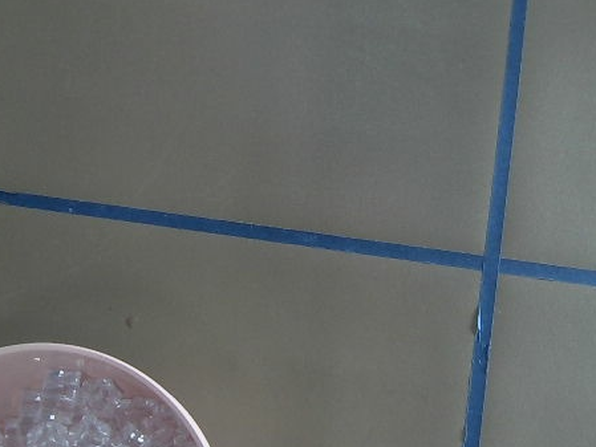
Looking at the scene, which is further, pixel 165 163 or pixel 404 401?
pixel 165 163

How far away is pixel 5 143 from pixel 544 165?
0.38 meters

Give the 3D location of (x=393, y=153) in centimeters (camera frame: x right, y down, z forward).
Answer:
(6.6, -4.9, 42.9)

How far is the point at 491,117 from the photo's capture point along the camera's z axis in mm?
430

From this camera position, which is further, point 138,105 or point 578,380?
point 138,105

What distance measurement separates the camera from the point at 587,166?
41.8 cm

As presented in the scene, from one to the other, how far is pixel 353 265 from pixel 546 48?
0.677ft

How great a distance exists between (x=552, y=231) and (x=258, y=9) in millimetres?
262

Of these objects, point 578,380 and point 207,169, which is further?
point 207,169

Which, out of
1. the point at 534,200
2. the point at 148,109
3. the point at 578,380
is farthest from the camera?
the point at 148,109

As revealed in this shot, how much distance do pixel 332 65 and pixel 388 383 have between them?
0.742 feet

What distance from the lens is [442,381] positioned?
39.4 cm

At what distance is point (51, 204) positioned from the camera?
437 mm

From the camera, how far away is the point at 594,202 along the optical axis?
413 mm

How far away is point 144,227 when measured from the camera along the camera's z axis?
0.43 meters

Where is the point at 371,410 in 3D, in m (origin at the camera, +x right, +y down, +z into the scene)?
(0.047, 0.122, 0.393)

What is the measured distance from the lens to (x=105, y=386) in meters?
0.36

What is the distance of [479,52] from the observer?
441 millimetres

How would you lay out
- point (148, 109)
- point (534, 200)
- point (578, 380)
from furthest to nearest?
1. point (148, 109)
2. point (534, 200)
3. point (578, 380)

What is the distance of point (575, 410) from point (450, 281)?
11.3 centimetres

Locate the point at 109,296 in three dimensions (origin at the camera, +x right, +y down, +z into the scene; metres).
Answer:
(-0.129, 0.050, 0.420)

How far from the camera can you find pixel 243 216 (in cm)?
42.6

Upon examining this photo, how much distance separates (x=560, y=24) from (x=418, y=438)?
1.000ft
